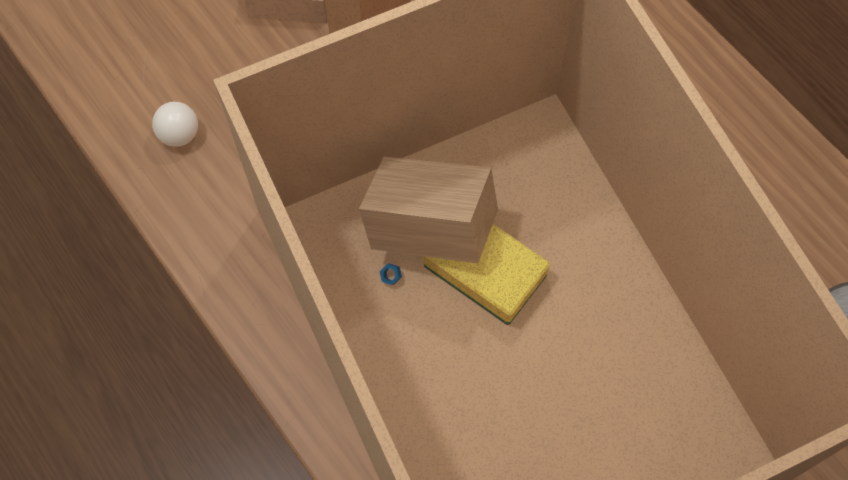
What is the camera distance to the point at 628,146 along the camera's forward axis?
35.06 inches

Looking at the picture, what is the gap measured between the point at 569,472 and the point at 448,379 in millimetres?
122

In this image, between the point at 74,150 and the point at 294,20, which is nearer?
the point at 294,20

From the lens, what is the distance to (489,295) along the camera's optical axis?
2.940ft

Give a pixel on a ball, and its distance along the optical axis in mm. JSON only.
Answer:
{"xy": [175, 124], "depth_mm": 953}

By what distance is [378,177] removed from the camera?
2.946ft

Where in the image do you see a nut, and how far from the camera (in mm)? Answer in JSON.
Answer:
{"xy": [386, 278], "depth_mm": 926}

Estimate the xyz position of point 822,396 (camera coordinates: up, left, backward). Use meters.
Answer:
(-0.107, -0.273, -0.746)

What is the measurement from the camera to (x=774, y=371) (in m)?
0.803

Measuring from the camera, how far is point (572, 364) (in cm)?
90.1

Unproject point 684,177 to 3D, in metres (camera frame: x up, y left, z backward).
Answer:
(0.047, -0.194, -0.812)

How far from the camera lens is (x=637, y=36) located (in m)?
0.789

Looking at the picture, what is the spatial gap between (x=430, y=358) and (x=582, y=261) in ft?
0.516

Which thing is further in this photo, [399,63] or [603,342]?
[603,342]

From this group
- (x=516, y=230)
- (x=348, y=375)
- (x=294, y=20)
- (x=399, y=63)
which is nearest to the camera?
(x=348, y=375)

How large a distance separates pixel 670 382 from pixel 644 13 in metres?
0.306

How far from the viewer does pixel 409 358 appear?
35.59 inches

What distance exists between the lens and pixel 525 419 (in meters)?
0.883

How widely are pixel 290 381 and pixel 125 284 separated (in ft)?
3.293
